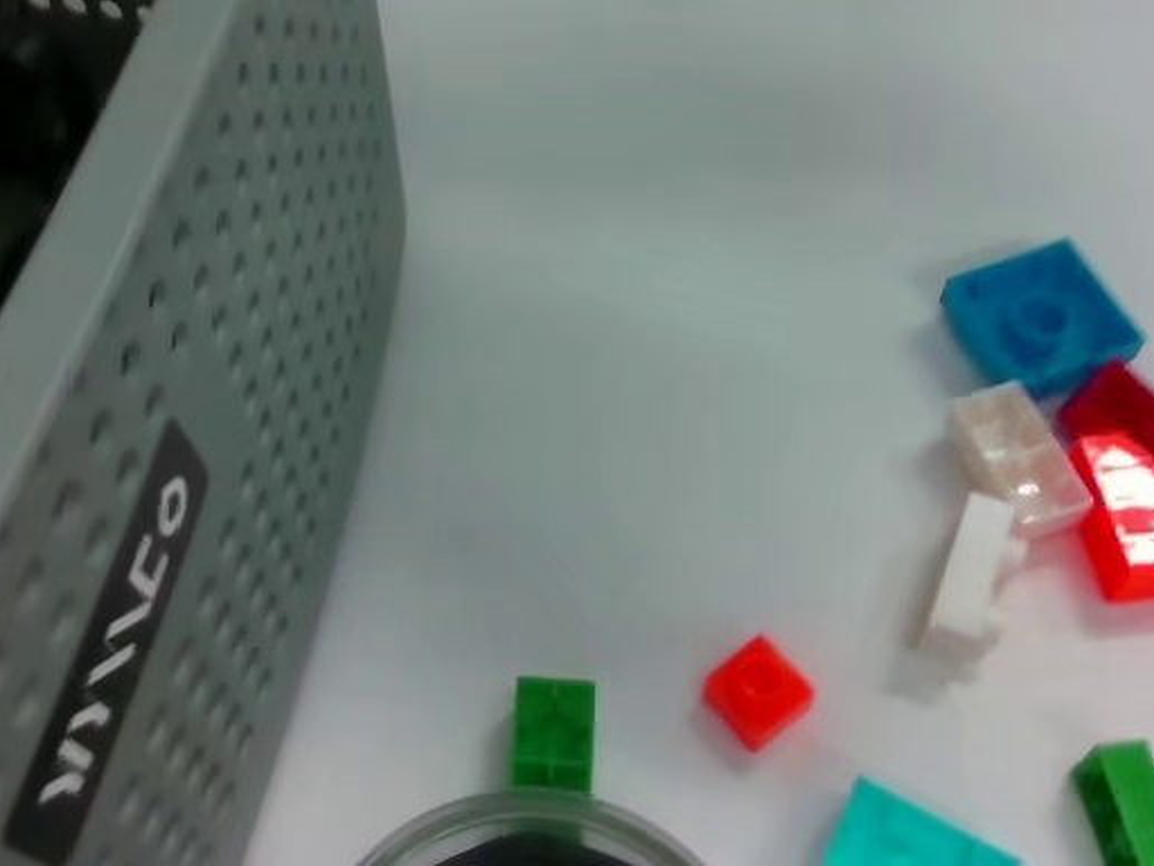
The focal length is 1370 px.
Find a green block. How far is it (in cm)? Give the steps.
Location: (555, 729)
Edges: (549, 787), (558, 679)
Apparent size = sqrt((558 - 549)**2 + (787 - 679)**2) = 108 px
Real size ~ 2.0 cm
Distance from the camera = focal length * real size / apparent size = 1370 * 2.0 / 108 = 25.4 cm
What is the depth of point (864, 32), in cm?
37.2
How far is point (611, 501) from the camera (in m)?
0.300
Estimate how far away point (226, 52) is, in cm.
19.5
